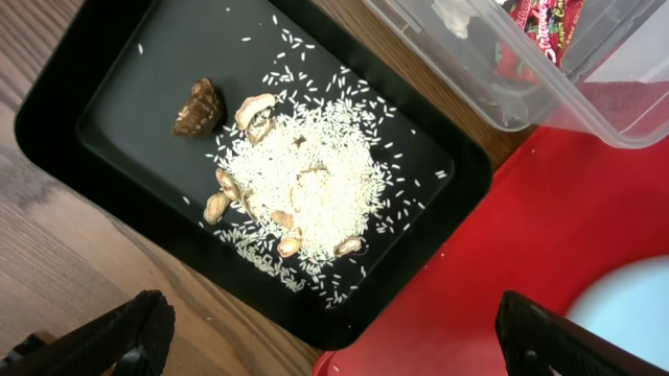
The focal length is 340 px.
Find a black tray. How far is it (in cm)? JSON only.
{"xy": [106, 98], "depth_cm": 24.4}
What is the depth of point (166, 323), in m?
0.09
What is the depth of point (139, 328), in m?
0.08
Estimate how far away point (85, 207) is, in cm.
26.1
